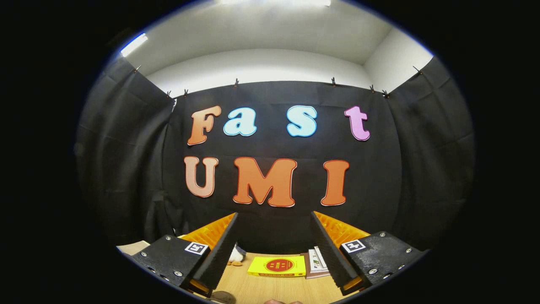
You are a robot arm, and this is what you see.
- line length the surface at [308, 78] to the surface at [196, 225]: 164.5 cm.
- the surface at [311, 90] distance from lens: 82.1 cm.
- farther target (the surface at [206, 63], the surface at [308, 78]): The surface at [206, 63].
